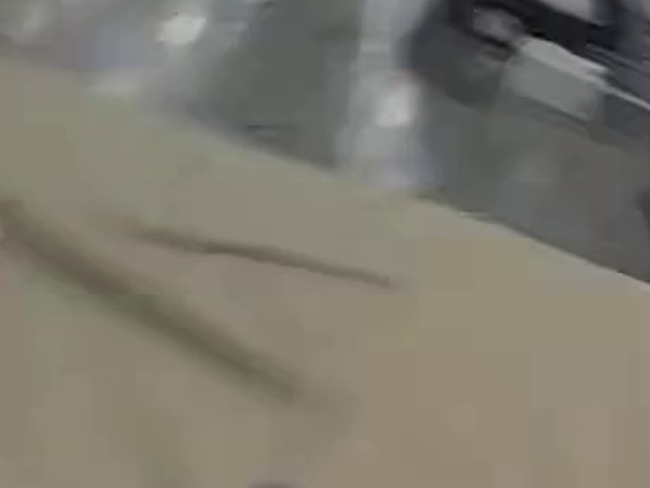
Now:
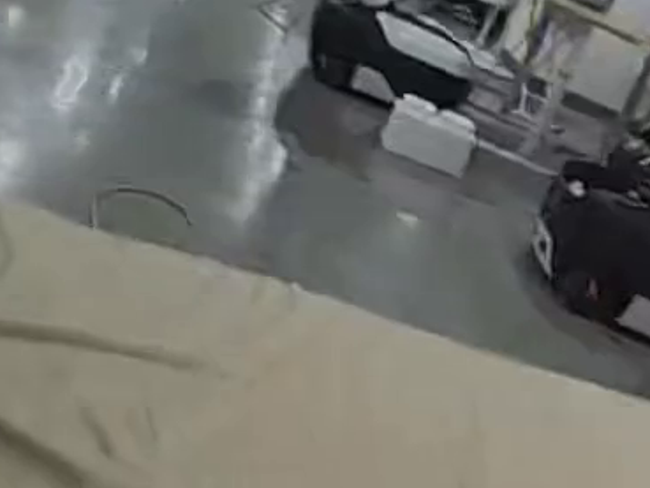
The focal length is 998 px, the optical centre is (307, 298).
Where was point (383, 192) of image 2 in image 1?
[508, 135]
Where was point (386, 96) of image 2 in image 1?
[511, 39]
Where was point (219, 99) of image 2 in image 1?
[342, 41]
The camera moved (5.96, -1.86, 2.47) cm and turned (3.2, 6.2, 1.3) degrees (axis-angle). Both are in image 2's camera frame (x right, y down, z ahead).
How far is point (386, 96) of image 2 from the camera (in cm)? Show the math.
Match in image 1: (511, 39)
Lens distortion: too large to triangulate
Depth by eye: about 388.6 cm
